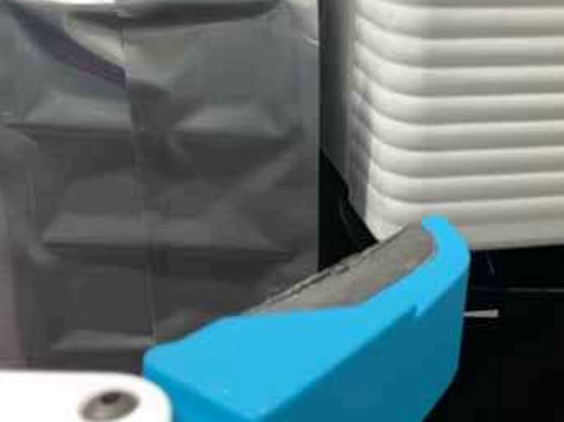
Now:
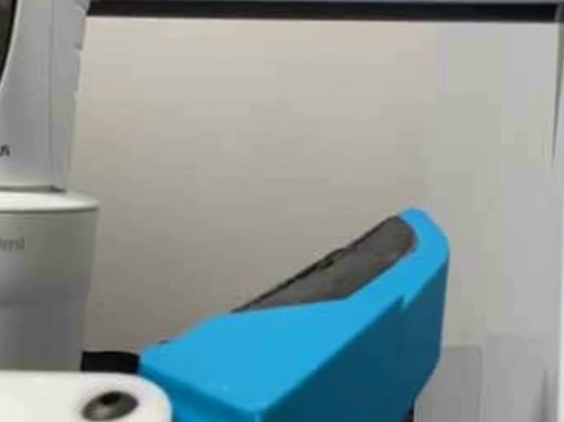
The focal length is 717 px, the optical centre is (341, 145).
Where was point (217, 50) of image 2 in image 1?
out of view
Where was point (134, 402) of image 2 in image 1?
on the gripper
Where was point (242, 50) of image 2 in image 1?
out of view
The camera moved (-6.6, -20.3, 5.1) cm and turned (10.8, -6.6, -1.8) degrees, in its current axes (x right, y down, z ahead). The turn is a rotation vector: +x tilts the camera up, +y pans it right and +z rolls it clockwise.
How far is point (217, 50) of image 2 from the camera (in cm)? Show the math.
In image 1: out of view, so can't triangulate
Depth by eye ≈ 85.4 cm
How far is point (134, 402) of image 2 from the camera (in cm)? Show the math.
In image 1: it moves with the camera, so can't triangulate
Depth by eye ≈ 6.5 cm
